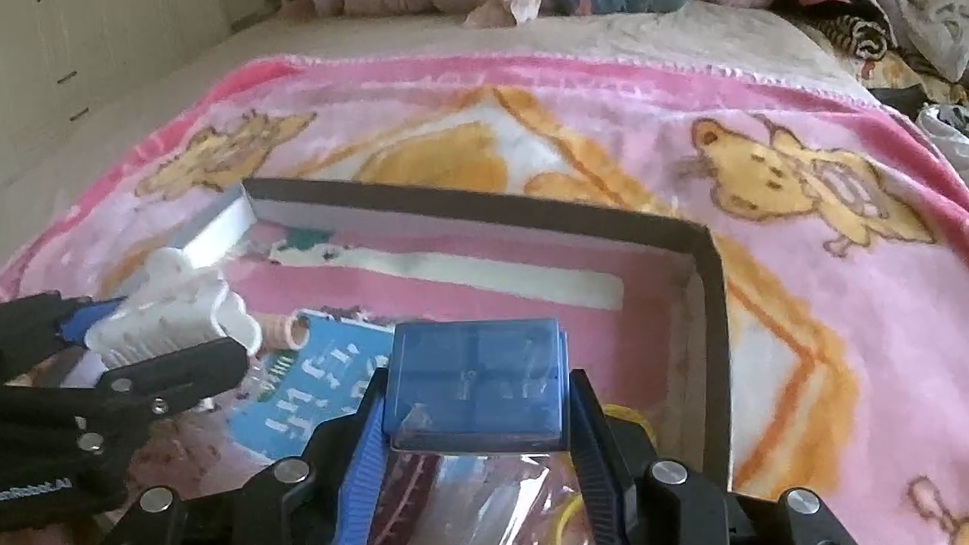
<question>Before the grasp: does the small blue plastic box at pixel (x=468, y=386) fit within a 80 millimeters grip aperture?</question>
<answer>Yes.</answer>
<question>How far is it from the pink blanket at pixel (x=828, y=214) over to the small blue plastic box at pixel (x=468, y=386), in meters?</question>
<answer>Around 0.305 meters.</answer>
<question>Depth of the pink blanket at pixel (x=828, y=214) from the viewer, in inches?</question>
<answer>Around 10.4 inches.</answer>
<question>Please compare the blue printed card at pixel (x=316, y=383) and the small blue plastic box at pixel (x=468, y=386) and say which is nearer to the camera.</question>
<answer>The small blue plastic box.</answer>
